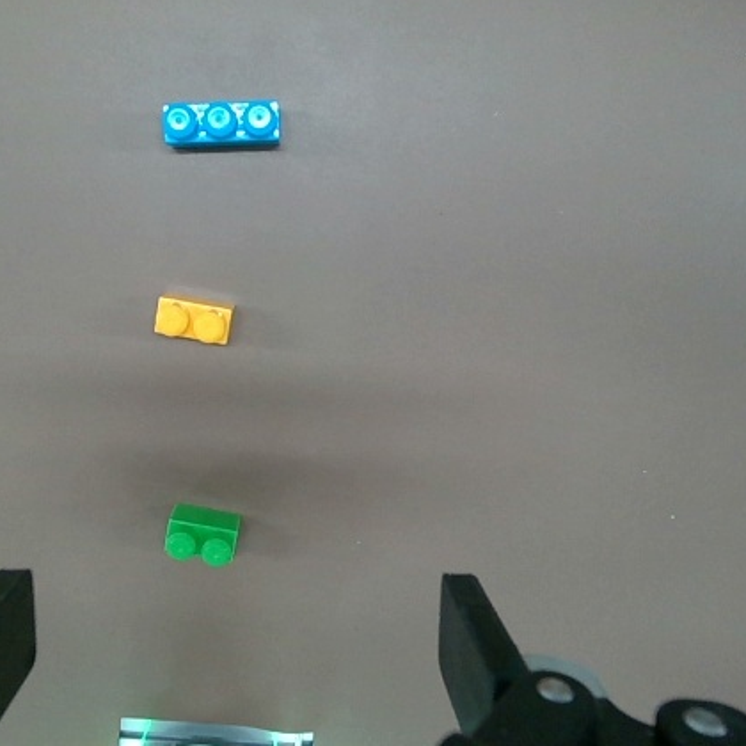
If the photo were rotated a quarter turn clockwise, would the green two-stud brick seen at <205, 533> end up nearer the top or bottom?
top
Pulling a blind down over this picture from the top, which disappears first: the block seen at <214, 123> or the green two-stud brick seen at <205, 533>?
the block
